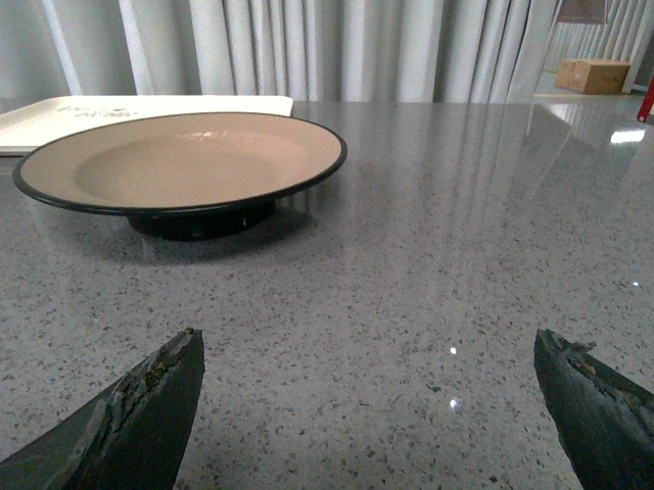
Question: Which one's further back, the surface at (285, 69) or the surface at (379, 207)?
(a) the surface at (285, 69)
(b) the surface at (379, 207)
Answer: a

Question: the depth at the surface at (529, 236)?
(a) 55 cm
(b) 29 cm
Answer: b

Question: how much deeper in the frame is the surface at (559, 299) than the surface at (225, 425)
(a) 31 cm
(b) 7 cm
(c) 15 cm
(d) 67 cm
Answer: b

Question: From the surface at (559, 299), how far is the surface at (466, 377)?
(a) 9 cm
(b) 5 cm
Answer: a

